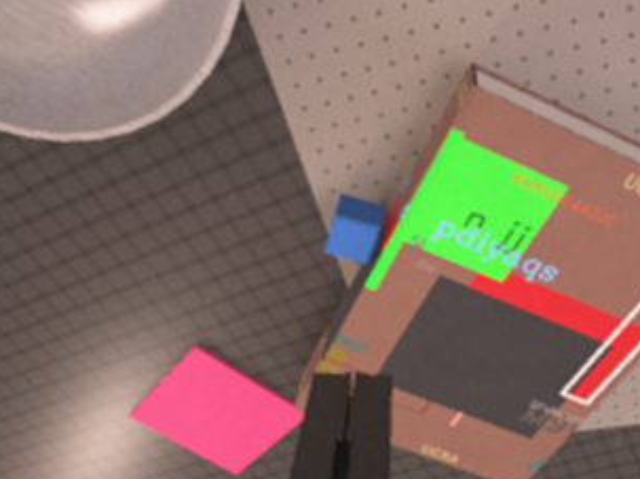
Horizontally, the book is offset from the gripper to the right.
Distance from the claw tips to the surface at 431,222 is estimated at 132 millimetres.
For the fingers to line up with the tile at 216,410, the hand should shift 103 millimetres to the left.
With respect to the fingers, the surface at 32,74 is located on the left.
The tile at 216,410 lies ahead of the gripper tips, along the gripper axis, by 189 millimetres.
